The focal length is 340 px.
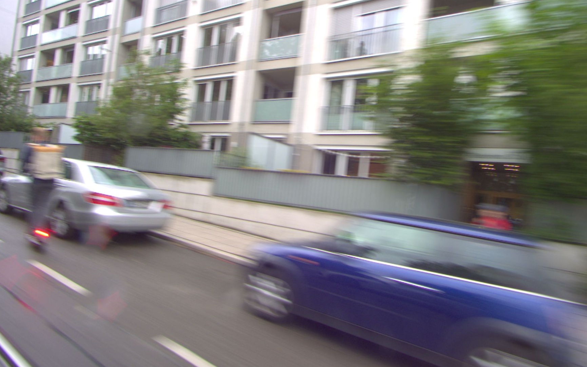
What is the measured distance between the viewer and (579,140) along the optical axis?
18.3ft

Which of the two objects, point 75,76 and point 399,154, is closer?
point 399,154

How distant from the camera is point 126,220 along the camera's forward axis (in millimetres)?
6239

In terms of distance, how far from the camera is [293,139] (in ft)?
46.1

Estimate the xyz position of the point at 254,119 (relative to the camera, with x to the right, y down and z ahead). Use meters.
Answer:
(-1.82, -2.86, 15.64)

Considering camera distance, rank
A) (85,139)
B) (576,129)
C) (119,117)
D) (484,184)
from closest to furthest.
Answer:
(576,129) < (484,184) < (119,117) < (85,139)

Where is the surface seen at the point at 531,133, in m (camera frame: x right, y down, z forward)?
(4.78, -0.96, 6.64)

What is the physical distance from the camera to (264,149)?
41.3 ft

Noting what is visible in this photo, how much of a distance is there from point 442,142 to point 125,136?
14.5 m

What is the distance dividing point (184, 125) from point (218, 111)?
1800 mm

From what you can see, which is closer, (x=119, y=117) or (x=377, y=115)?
(x=377, y=115)

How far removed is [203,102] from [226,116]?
1.81 m

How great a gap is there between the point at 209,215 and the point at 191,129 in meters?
8.39

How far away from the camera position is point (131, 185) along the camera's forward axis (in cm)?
728

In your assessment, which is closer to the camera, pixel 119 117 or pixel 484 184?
pixel 484 184

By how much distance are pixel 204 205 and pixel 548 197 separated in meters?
8.76

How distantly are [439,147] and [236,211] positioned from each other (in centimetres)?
569

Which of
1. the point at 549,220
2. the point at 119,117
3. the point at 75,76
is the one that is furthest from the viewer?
the point at 75,76

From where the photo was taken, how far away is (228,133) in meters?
15.7

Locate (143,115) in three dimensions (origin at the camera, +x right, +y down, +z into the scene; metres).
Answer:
(-5.67, -2.46, 12.79)

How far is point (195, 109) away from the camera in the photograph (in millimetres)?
17910

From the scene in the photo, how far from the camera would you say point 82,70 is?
23.9m

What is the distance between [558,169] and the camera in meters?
6.26
